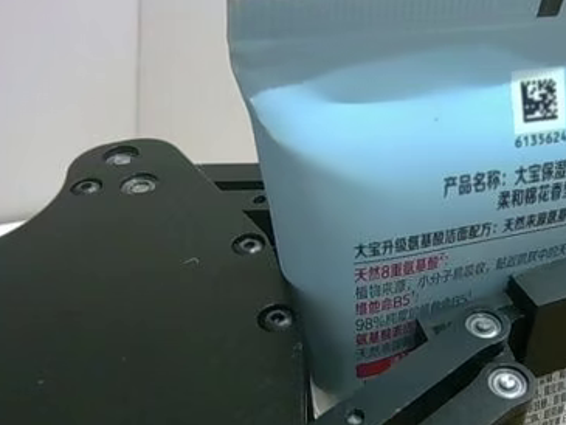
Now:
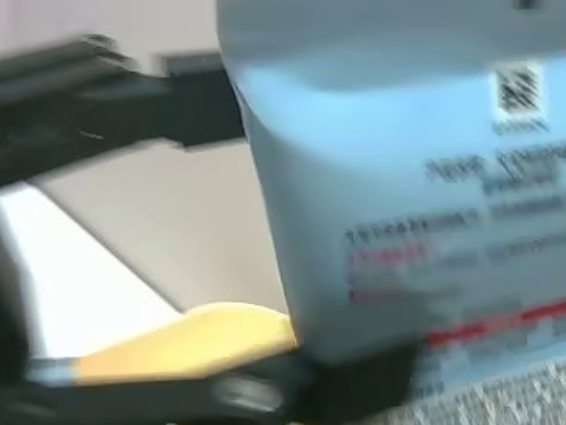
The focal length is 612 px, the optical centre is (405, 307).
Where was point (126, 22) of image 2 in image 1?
hidden
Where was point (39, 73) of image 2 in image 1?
hidden
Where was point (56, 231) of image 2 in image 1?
hidden
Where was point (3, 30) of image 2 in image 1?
[127, 74]
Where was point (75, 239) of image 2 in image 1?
hidden
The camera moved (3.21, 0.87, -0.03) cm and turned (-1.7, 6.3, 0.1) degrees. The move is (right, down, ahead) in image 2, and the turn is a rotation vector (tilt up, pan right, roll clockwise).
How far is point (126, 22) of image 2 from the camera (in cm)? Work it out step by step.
Match in image 1: hidden, so can't triangulate
Estimated depth ≈ 47.5 cm
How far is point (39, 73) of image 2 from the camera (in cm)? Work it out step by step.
Match in image 1: hidden, so can't triangulate
Estimated depth ≈ 11.7 cm
